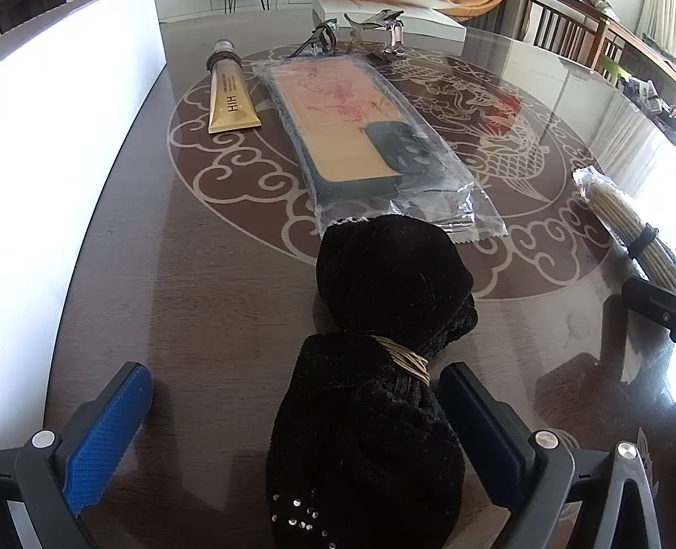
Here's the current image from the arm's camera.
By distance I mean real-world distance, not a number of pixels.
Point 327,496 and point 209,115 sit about 23.3 cm from each other.
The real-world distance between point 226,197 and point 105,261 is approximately 6.9 cm.
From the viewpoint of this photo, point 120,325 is 11.8 cm away.
